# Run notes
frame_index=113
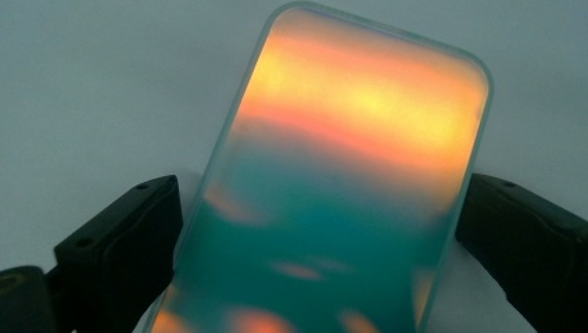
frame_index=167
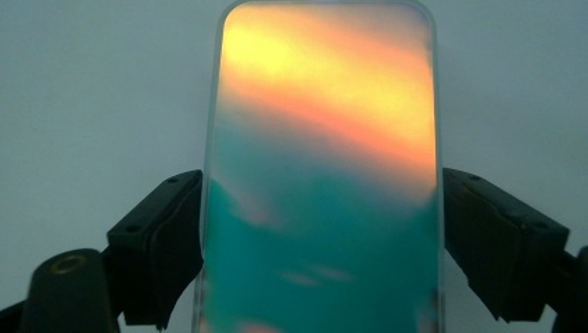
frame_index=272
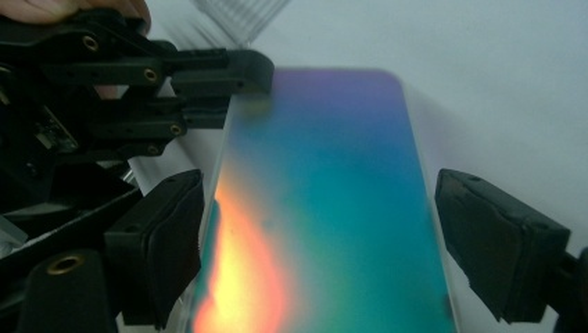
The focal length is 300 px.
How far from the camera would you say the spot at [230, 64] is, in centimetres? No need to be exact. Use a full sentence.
Seen from the camera, the spot at [230, 64] lies at a depth of 13 cm.
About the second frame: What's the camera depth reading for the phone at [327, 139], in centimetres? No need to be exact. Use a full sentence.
By my estimate, the phone at [327, 139] is 9 cm from the camera.
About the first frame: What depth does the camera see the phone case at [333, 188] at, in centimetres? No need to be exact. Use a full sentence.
The depth of the phone case at [333, 188] is 9 cm.
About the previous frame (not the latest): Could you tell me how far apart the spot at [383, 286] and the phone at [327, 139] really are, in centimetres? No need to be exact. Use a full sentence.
The spot at [383, 286] and the phone at [327, 139] are 4 cm apart.
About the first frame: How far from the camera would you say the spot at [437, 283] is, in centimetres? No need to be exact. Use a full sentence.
From where the picture was taken, the spot at [437, 283] is about 9 cm away.
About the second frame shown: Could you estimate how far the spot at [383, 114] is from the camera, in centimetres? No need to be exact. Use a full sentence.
The estimated depth of the spot at [383, 114] from the camera is 9 cm.
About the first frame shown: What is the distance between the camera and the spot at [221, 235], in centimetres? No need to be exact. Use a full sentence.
The spot at [221, 235] lies at roughly 9 cm from the camera.
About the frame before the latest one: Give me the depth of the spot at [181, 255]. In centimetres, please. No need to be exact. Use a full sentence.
The camera is separated from the spot at [181, 255] by 7 cm.
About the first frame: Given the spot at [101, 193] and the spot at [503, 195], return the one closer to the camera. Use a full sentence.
Looking at the spot at [101, 193] and the spot at [503, 195], the camera sits closer to the spot at [503, 195].
